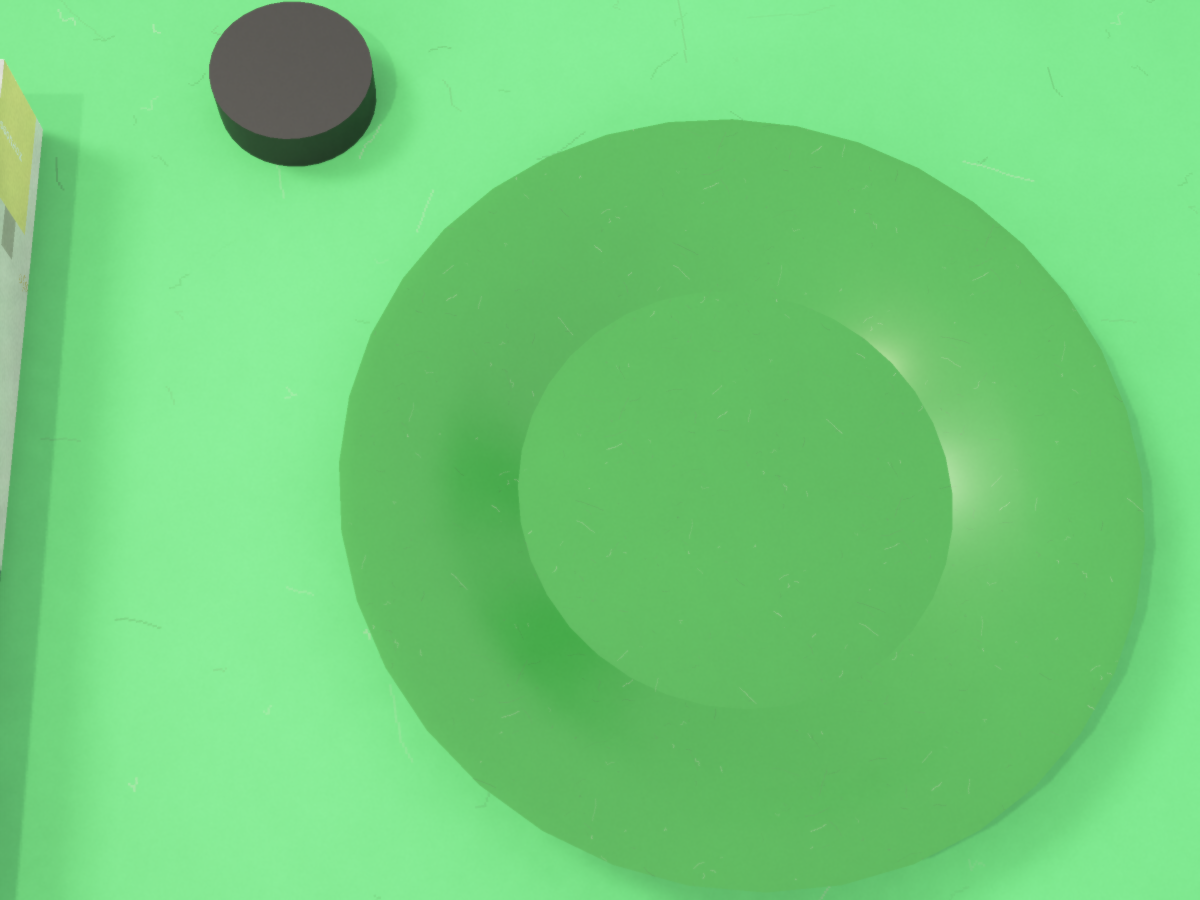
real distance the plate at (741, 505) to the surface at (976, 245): 8.0 cm.
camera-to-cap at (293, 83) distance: 32.8 cm.
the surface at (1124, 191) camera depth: 34.8 cm.
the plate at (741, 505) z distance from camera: 31.0 cm.
